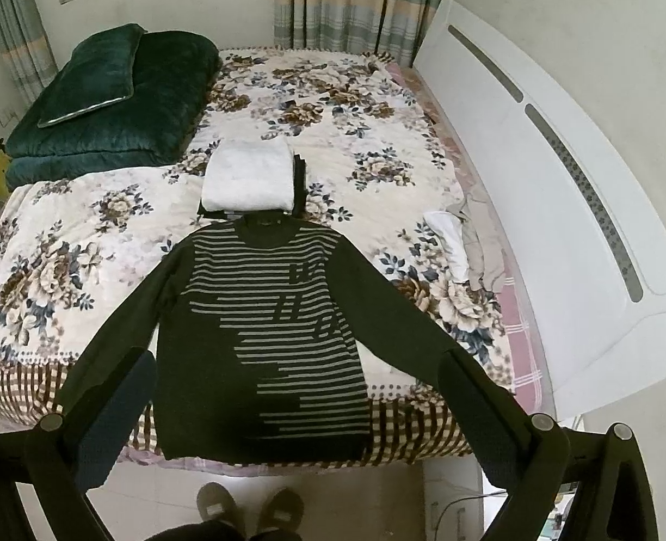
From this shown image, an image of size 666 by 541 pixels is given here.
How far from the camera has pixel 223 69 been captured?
1318 millimetres

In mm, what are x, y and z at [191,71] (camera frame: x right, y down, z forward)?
(-547, -787, 1052)

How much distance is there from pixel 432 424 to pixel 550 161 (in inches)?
32.57

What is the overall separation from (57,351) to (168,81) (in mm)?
990

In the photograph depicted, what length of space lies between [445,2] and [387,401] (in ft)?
6.10

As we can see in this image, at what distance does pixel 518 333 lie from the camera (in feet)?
2.75

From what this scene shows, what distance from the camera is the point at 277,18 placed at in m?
1.45

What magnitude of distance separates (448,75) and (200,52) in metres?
1.15

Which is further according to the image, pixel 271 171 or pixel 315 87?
pixel 315 87

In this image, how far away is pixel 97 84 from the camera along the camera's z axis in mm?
854

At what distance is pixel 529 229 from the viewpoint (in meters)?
0.93

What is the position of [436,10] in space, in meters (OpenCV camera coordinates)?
(0.625, -1.428, 1.374)

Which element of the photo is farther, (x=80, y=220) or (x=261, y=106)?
(x=261, y=106)

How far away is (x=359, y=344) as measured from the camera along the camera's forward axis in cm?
76.3

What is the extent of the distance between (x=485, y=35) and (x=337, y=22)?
2.871 feet

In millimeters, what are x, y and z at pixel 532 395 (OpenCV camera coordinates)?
(551, 349, 746)

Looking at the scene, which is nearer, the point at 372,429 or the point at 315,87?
the point at 372,429

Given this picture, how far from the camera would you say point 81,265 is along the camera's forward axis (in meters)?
0.74

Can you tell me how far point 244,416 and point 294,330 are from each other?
0.755 feet

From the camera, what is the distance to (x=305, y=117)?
1157 millimetres

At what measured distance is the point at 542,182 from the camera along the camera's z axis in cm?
87.6
